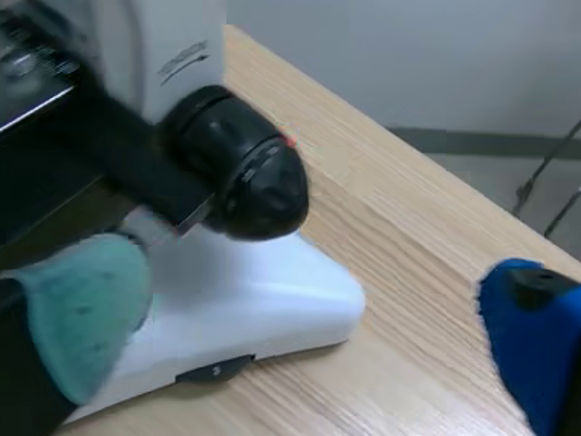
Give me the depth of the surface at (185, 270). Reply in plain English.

0.32m or so.

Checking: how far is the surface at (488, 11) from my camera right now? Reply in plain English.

1.35m.

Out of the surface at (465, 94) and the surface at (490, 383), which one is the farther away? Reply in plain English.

The surface at (465, 94), it's more distant.

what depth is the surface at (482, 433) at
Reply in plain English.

0.35m, roughly.

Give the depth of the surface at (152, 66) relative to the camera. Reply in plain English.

About 0.23m from the camera.

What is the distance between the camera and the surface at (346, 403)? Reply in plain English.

Roughly 0.35m.

